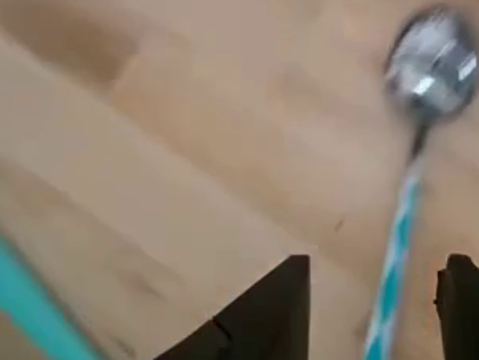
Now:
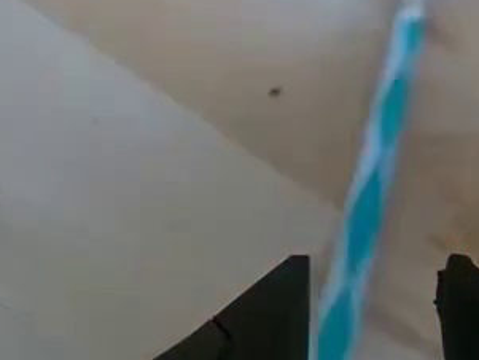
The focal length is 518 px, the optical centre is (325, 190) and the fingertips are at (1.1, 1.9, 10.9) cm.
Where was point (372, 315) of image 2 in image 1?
[396, 354]
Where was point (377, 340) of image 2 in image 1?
out of view
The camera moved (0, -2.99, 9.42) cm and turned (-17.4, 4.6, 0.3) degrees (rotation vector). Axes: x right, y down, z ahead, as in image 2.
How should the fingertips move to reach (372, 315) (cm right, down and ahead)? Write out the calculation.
Match in image 1: (396, 354)
Lens distortion: small
Corrected for the turn = (396, 354) rotated by (17.4, -4.6, -0.3) degrees = (352, 191)
Shift in y = 191 - 315 = -124 px
Pixels from centre = 191 - 190 = 1 px
Depth = (focal length * move down - pixels from centre * move ahead) / shift = (518 * (-2.99) - 1 * 9.42) / (-124) = (-1548.82 - 9.42) / (-124) = -1558.24 / (-124) = 12.6 cm
Right of the camera = (x - centre x) * depth / focal length = (372 - 325) * 12.6 / 518 = 1.1 cm
Down from the camera = (y - centre y) * depth / focal length = (315 - 190) * 12.6 / 518 = 3.0 cm
Offset = (right, down, depth) - fingertips = (1.1, 3.0, 12.6) - (1.1, 1.9, 10.9) = (0.0, 1.1, 1.7) cm
If I closed now, would that point be between the fingertips? maybe
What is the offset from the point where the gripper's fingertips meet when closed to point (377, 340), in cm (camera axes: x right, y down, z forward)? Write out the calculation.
Match in image 1: out of view, so can't triangulate
Estimated depth: about 12.9 cm
Right of the camera = (x - centre x) * depth / focal length = (377 - 325) * 12.9 / 518 = 1.3 cm
Down from the camera = (y - centre y) * depth / focal length = (340 - 190) * 12.9 / 518 = 3.7 cm
Offset = (right, down, depth) - fingertips = (1.3, 3.7, 12.9) - (1.1, 1.9, 10.9) = (0.2, 1.8, 2.0) cm
If I closed now, would that point be between the fingertips? no
